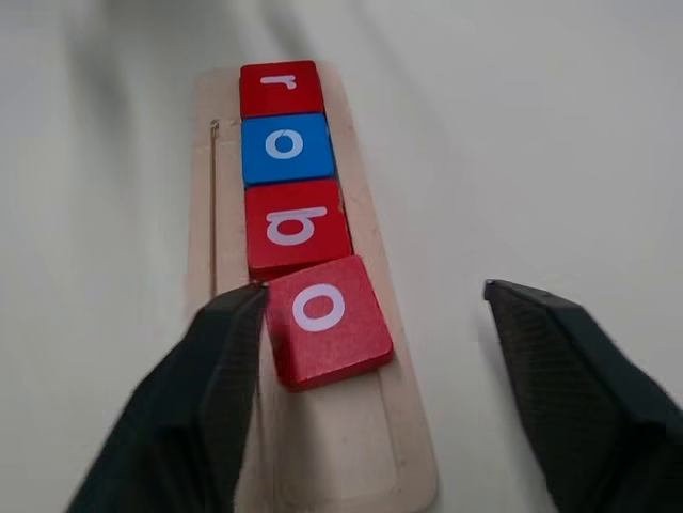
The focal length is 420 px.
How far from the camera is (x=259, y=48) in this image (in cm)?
21.0

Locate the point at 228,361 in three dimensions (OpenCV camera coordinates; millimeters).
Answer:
(-18, 17, 70)

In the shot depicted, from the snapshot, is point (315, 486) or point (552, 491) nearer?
point (552, 491)

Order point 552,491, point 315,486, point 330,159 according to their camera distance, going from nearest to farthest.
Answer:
point 552,491, point 315,486, point 330,159

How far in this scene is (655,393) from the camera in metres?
0.062

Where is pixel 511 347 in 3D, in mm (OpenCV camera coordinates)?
(39, 20, 94)

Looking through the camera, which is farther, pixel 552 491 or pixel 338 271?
pixel 338 271

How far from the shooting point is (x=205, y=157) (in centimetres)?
17.1

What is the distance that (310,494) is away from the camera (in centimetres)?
10.6

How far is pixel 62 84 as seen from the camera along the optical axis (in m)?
0.195

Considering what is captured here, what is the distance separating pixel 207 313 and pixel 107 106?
155mm

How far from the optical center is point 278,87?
0.554ft

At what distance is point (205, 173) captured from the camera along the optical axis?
6.56 inches

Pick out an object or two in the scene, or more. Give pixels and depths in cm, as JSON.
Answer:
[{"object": "tray", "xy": [363, 449], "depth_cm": 11.2}]

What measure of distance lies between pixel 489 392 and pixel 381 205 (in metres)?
0.076

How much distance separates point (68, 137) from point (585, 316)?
7.83 inches

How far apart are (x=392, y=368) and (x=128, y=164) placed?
0.432 ft

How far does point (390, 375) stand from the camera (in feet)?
0.400
